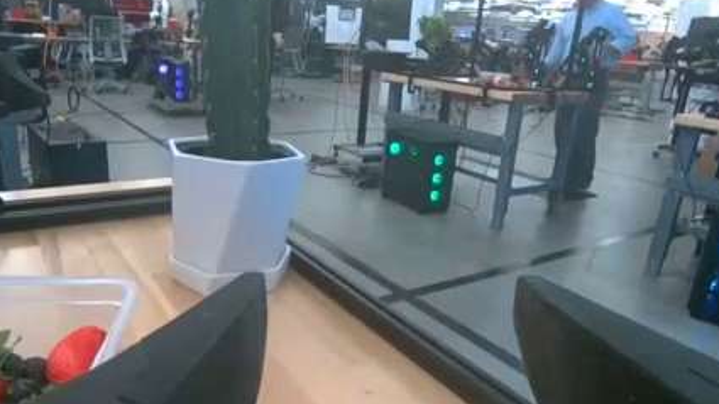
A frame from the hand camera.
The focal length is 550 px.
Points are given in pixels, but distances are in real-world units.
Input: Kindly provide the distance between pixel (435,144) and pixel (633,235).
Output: 46.3 in
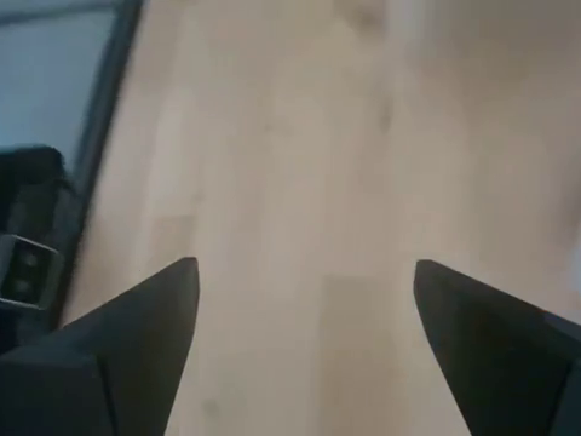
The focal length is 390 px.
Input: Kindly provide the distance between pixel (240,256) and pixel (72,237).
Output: 5.7 in
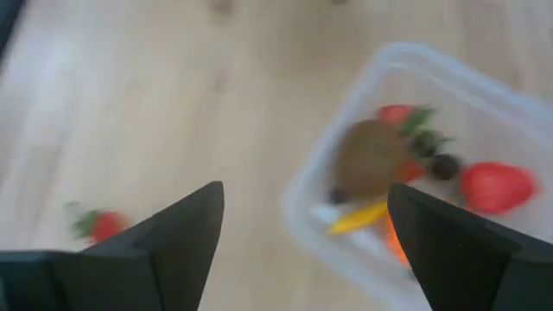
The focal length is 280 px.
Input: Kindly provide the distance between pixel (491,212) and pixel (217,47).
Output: 11.9 in
